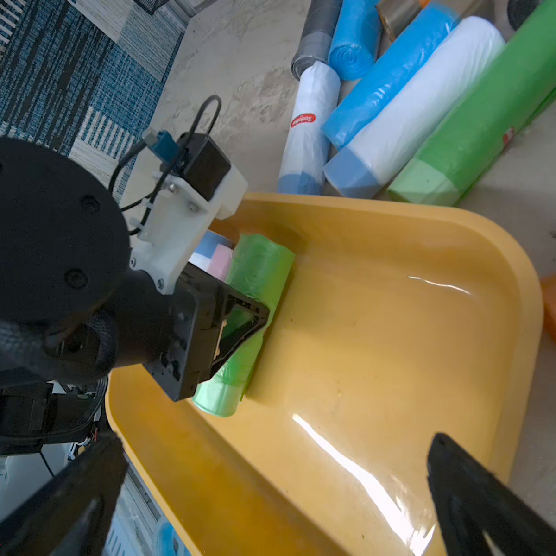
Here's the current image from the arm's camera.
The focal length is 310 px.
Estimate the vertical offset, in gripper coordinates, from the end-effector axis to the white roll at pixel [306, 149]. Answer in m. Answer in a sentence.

The up/down move of the end effector in its own frame that lines it up with the white roll at pixel [306, 149] is 0.055 m up.

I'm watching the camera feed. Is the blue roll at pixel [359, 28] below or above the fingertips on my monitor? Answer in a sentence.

The blue roll at pixel [359, 28] appears above the fingertips in the image.

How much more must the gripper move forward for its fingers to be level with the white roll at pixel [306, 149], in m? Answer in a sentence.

Along the gripper's pointing direction, the white roll at pixel [306, 149] lies ahead of the fingertips by 0.263 m.

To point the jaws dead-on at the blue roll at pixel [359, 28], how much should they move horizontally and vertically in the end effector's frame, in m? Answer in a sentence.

Aligning the claw with the blue roll at pixel [359, 28] in the tool frame takes 0.082 m to the right and 0.156 m up.

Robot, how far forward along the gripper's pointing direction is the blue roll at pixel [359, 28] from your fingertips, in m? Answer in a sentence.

The approach depth from the fingertips to the blue roll at pixel [359, 28] is about 0.320 m.

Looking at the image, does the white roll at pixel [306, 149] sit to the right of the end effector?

Yes.

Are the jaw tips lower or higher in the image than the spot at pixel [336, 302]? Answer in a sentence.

In the image, the jaw tips appear lower than the spot at pixel [336, 302].

